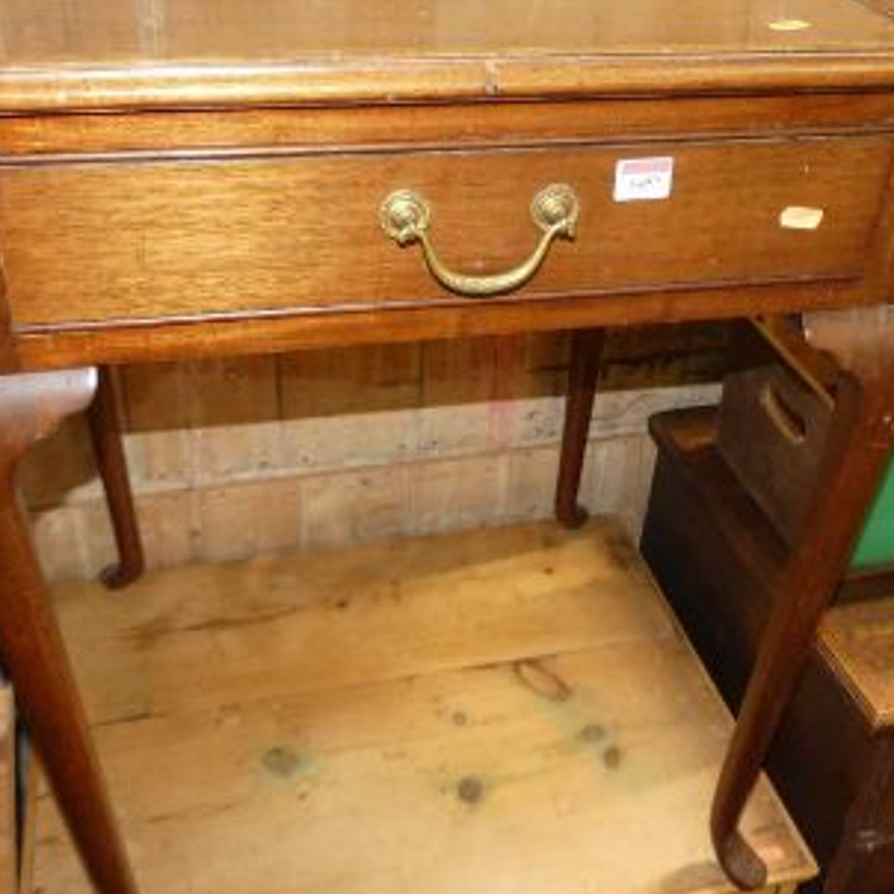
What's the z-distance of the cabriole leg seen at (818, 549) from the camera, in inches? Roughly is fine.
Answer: 38 inches or so.
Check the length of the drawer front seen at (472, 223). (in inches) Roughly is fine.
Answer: 17 inches, roughly.
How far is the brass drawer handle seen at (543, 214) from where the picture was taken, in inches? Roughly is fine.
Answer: The brass drawer handle seen at (543, 214) sits about 31 inches away.
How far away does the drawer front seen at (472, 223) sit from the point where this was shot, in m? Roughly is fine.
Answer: The camera is 0.79 metres from the drawer front seen at (472, 223).
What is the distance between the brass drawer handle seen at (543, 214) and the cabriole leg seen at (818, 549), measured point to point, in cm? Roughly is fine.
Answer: Roughly 31 centimetres.
